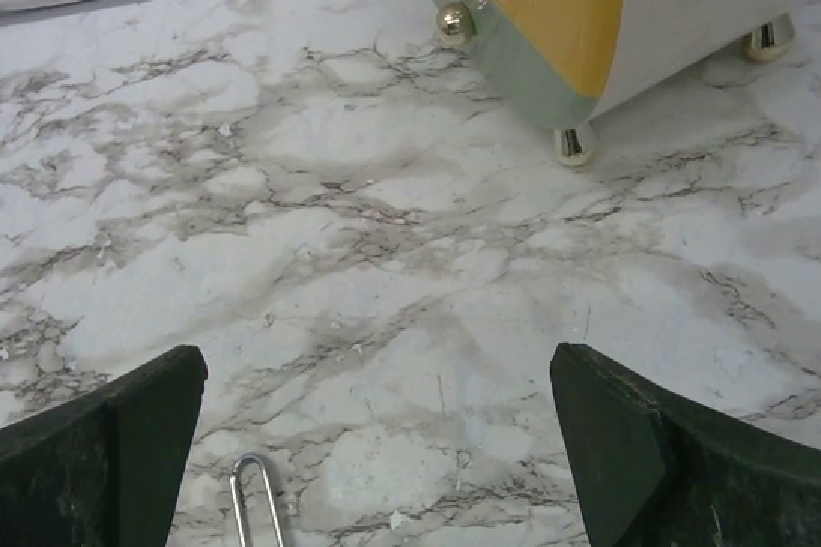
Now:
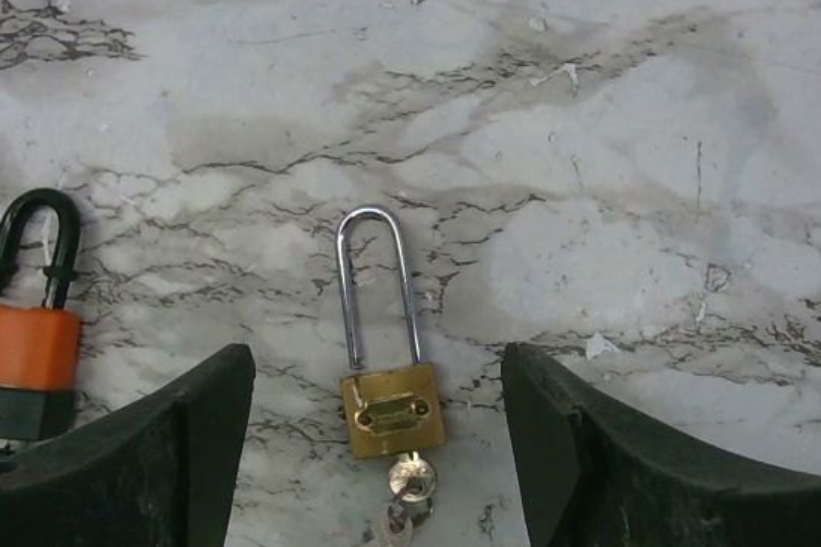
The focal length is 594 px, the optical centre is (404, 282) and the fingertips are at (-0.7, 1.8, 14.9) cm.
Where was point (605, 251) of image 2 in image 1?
[393, 455]
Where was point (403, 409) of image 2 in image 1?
out of view
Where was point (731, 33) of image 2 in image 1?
[446, 307]
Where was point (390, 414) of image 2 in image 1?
out of view
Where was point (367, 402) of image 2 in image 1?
out of view
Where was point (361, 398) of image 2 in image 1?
out of view
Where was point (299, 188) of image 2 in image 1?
[208, 451]
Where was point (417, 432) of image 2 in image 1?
out of view
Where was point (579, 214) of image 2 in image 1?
[374, 434]
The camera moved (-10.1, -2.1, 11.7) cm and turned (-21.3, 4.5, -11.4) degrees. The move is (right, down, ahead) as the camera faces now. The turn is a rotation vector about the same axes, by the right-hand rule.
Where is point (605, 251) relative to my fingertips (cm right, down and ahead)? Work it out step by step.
Same point in image 1: (393, 455)
Lens distortion: small
Corrected for the turn = (393, 455) rotated by (21.3, -4.5, 11.4) degrees = (336, 221)
Parallax in x = 336 − 605 = -269 px
Pixels from centre = 336 − 404 = -68 px
Depth = (focal length × move right − pixels from centre × move ahead) / parallax = (594 × (-10.1) − (-68) × 11.7) / (-269) = (-5999.4 − (-795.6)) / (-269) = -5203.8 / (-269) = 19.3 cm
Right of the camera = (x − centre x) × depth / focal length = (605 − 404) × 19.3 / 594 = 6.5 cm
Down from the camera = (y − centre y) × depth / focal length = (251 − 282) × 19.3 / 594 = -1.0 cm
From the fingertips = (right, down, depth) − fingertips = (6.5, -1.0, 19.3) − (-0.7, 1.8, 14.9) = (7.2, -2.8, 4.4) cm
Between the fingers? no
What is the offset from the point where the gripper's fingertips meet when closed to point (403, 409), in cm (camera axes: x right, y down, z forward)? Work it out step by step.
Same point in image 1: out of view, so can't triangulate
Depth ≈ 18.2 cm
Right of the camera = (x − centre x) × depth / focal length = (403 − 404) × 18.2 / 594 = 0.0 cm
Down from the camera = (y − centre y) × depth / focal length = (409 − 282) × 18.2 / 594 = 3.9 cm
From the fingertips = (right, down, depth) − fingertips = (0.0, 3.9, 18.2) − (-0.7, 1.8, 14.9) = (0.7, 2.1, 3.3) cm
Between the fingers? no
